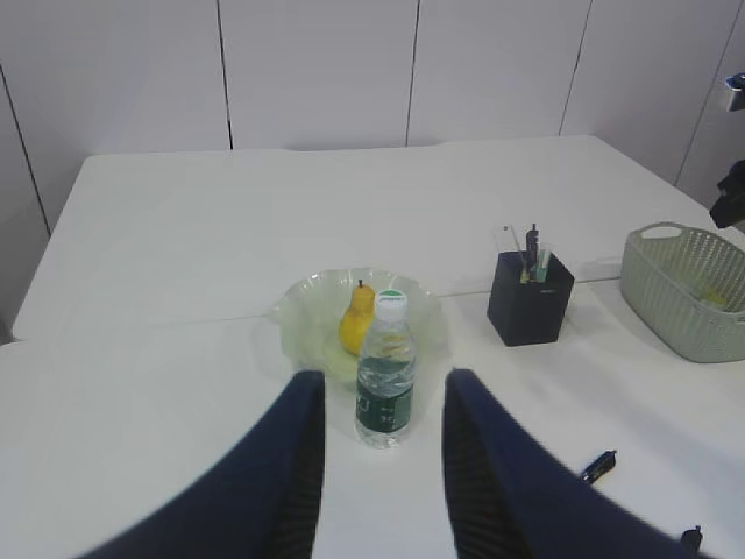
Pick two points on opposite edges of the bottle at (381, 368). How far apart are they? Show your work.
Real size ≈ 5.4 cm
Edge pixels: (359, 366), (413, 371)
Apparent size = sqrt((413 - 359)^2 + (371 - 366)^2) = 54 px
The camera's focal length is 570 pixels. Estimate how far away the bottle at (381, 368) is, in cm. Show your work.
Depth = focal length * real size / apparent size = 570 * 5.4 / 54 = 57.0 cm
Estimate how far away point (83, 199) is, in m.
1.052
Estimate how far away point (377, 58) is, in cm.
122.1
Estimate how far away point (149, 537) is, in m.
0.065
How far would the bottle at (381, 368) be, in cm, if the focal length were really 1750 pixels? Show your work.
Depth = focal length * real size / apparent size = 1750 * 5.4 / 54 = 175.0 cm
